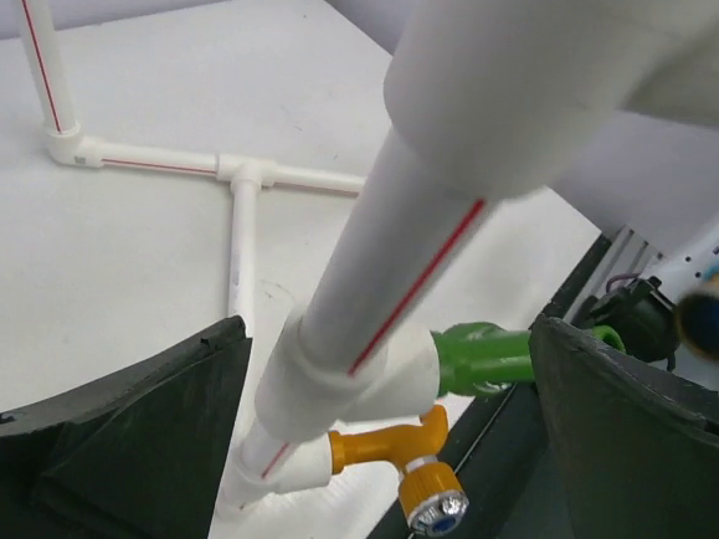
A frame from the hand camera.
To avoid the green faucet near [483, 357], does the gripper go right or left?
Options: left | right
left
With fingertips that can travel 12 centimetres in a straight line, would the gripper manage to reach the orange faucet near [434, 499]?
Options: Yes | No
No
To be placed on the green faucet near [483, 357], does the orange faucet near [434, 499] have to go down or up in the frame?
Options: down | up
up
